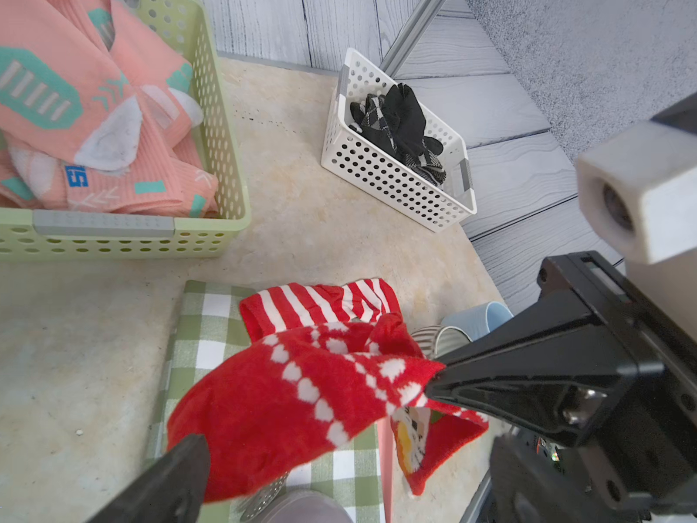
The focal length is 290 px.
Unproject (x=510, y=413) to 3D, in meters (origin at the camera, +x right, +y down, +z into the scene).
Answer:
(0.075, 0.067, 0.136)

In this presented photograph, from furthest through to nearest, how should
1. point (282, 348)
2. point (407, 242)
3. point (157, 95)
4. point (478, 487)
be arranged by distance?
1. point (407, 242)
2. point (478, 487)
3. point (157, 95)
4. point (282, 348)

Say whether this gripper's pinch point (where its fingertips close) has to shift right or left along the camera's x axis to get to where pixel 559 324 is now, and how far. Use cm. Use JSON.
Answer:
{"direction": "right", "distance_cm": 9.4}

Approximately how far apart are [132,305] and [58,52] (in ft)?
0.596

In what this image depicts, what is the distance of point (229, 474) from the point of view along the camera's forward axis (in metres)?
0.089

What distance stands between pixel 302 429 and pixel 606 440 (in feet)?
0.440

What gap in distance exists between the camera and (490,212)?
702mm

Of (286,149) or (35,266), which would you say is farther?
(286,149)

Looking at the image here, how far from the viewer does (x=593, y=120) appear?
21.76 inches

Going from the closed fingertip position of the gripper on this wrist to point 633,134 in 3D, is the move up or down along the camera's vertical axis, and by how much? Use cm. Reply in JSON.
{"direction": "up", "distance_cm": 9.0}

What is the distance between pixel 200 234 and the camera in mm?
259

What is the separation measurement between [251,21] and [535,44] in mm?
512

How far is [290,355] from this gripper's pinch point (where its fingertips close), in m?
0.036

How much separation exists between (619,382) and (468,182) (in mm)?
520

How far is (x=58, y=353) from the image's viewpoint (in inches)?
8.60

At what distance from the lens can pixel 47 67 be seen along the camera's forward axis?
0.204 metres

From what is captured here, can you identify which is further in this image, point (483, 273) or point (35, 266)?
point (483, 273)

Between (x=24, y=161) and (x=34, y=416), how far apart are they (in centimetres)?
17.7

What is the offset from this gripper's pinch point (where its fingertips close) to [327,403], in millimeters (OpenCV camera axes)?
(-5, -7, 11)

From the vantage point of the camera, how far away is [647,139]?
8.6 cm

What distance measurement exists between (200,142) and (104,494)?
0.336 m

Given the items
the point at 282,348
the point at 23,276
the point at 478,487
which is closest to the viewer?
the point at 282,348

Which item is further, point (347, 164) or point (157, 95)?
point (347, 164)

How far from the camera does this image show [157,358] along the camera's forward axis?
0.826ft

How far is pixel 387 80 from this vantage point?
564mm

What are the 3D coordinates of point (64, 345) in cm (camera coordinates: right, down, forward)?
(-22.6, 6.3, 22.2)

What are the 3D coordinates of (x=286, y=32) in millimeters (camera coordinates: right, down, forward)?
(-110, -375, 530)
